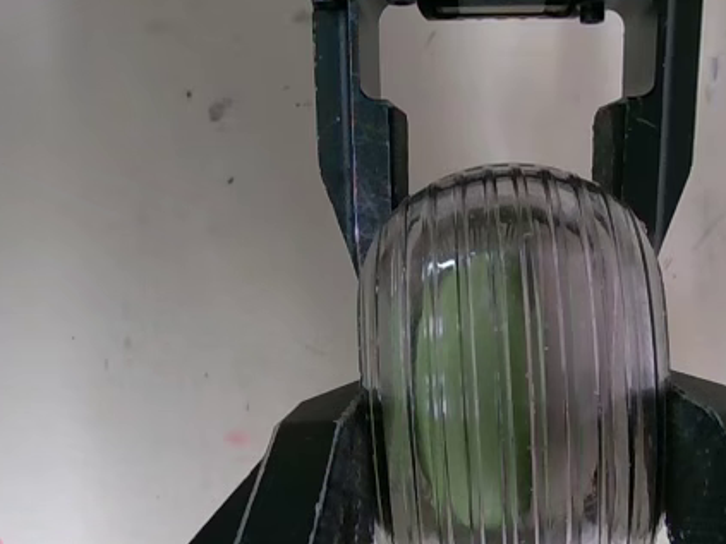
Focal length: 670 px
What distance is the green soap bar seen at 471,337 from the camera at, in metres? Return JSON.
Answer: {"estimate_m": 0.085}
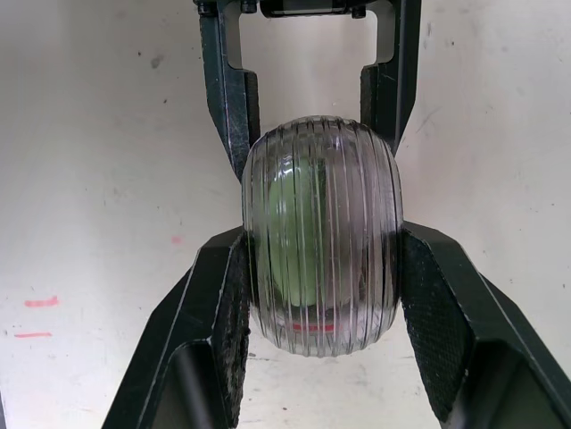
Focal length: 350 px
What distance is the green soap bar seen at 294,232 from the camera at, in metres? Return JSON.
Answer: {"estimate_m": 0.084}
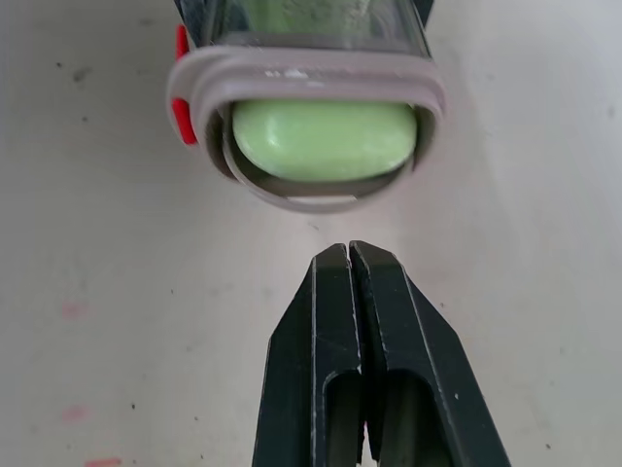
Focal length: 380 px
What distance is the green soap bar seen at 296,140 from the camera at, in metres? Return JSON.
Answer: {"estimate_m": 0.081}
